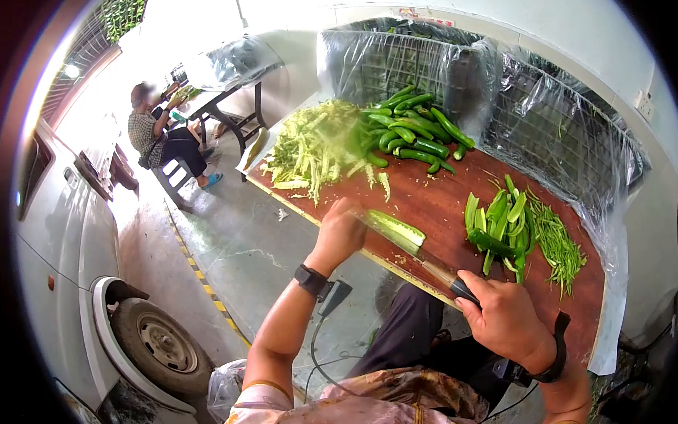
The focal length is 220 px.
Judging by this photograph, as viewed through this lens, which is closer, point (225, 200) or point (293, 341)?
point (293, 341)

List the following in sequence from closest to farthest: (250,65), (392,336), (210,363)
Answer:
(392,336)
(210,363)
(250,65)

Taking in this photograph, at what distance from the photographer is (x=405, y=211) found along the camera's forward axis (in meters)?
0.43

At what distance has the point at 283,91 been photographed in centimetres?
149.2

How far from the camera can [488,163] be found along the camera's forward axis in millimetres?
462

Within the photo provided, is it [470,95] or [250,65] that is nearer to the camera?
[470,95]

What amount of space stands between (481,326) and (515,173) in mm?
448

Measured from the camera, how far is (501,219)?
35.6cm

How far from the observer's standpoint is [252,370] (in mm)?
240

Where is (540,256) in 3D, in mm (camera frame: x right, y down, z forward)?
(416, 87, 313)

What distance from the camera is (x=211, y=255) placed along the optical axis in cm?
128.1

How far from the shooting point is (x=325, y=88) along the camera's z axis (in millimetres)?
641

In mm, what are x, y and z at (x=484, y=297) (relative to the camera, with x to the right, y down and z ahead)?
(150, 88, 182)

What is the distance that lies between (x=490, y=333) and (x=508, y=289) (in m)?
0.05

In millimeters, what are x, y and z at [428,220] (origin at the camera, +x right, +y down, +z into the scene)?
(174, 15, 410)

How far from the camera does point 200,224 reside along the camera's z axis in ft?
4.71

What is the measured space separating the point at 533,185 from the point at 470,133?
0.23 metres

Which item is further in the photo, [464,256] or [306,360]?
[306,360]

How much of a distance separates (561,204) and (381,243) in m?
0.51

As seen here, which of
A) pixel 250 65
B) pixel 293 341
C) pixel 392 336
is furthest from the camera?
pixel 250 65

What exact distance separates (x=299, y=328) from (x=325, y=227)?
17.5 centimetres

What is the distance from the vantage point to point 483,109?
43.6 centimetres

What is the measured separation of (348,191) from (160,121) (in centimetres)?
157.7
